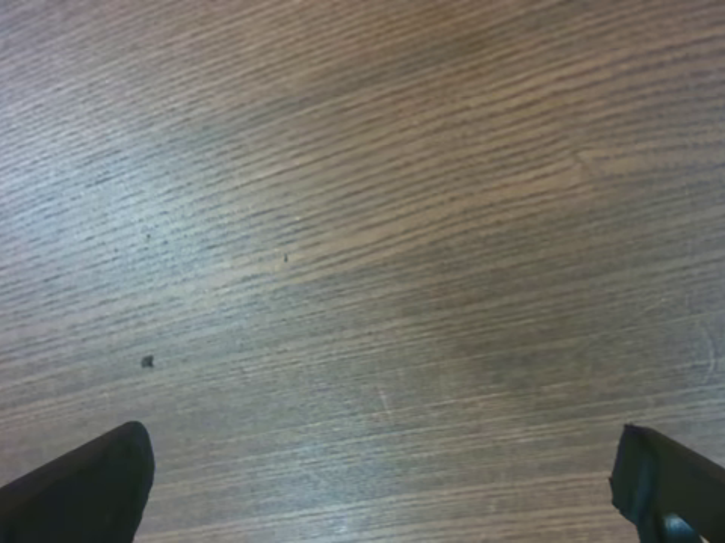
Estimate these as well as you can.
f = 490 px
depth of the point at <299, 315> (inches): 6.5
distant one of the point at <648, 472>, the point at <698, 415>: point at <698, 415>
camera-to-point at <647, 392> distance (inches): 5.8
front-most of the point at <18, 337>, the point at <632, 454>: point at <632, 454>
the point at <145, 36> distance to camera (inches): 6.1
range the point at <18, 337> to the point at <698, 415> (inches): 9.4
